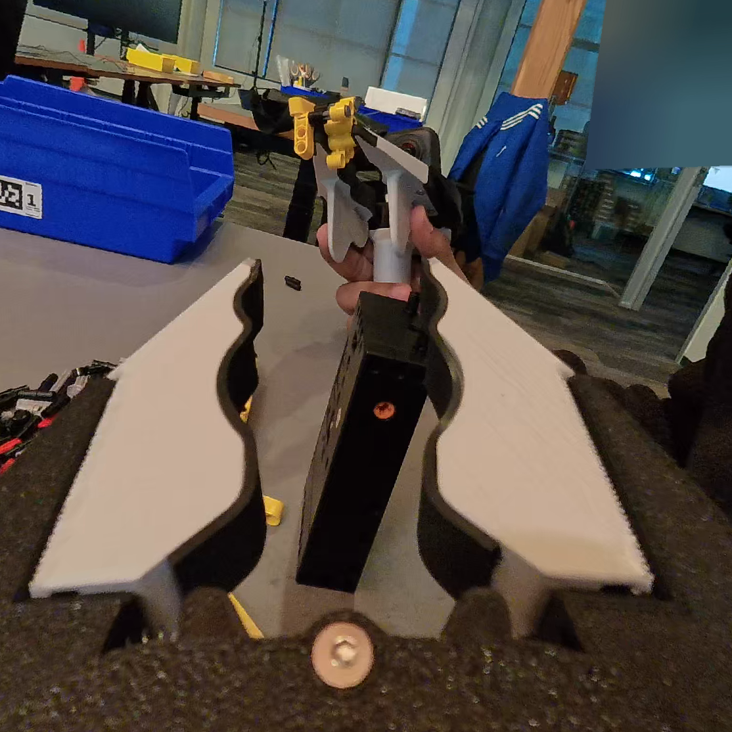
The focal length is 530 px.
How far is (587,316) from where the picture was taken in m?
3.39

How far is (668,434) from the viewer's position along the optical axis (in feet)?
1.26

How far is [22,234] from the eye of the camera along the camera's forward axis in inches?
16.85

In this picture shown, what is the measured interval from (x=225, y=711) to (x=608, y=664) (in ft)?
0.13

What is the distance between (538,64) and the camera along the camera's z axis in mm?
2438

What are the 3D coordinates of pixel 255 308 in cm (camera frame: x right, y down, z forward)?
(-2.6, -1.5, 12.1)

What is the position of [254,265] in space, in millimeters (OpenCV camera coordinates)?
(-28, -26, 126)

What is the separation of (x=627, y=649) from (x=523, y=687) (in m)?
0.01

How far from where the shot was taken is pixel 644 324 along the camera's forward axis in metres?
3.55

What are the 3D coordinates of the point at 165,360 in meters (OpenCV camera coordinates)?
(-0.037, -0.002, 0.095)

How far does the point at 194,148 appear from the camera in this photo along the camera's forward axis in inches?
22.81

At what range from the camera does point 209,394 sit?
89 millimetres

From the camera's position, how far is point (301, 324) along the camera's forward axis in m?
0.42

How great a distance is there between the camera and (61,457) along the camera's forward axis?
0.08 metres
